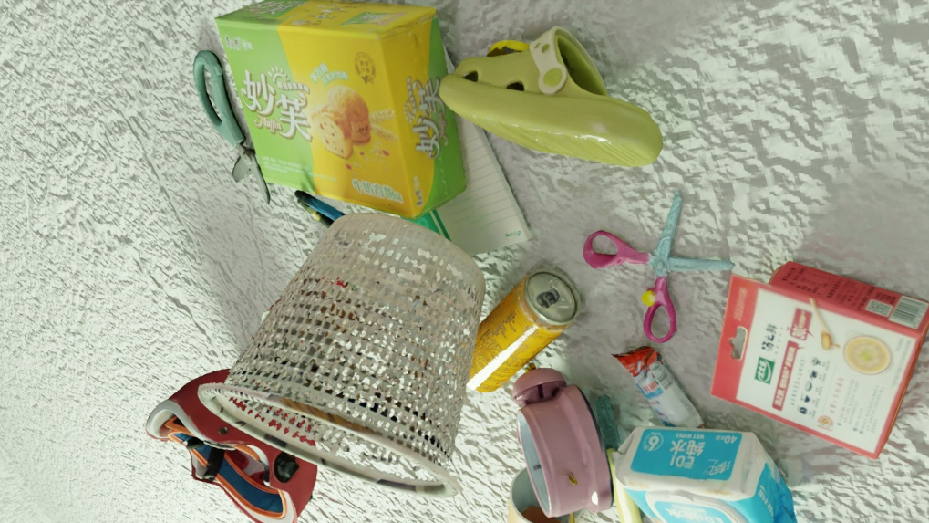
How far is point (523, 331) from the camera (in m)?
0.73
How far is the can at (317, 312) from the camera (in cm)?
91.7
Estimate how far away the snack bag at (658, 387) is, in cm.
71.3
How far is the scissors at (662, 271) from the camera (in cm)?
66.1
